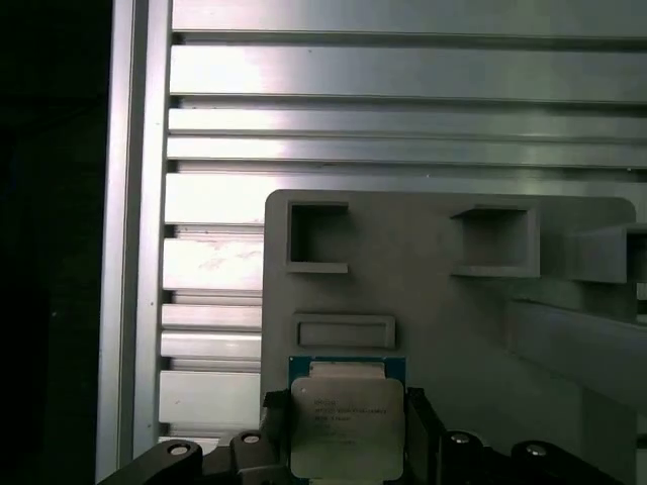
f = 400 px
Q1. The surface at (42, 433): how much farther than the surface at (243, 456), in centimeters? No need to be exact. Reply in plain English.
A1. I'd say 96 cm.

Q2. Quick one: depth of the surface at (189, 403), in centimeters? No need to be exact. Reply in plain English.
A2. It's 24 cm away.

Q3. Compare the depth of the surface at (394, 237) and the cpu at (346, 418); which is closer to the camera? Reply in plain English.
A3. The cpu at (346, 418) is closer to the camera.

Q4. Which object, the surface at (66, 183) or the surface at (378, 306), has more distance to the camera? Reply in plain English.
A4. The surface at (66, 183) is the farther one.

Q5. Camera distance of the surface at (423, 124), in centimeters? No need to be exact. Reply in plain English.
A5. 24 cm.

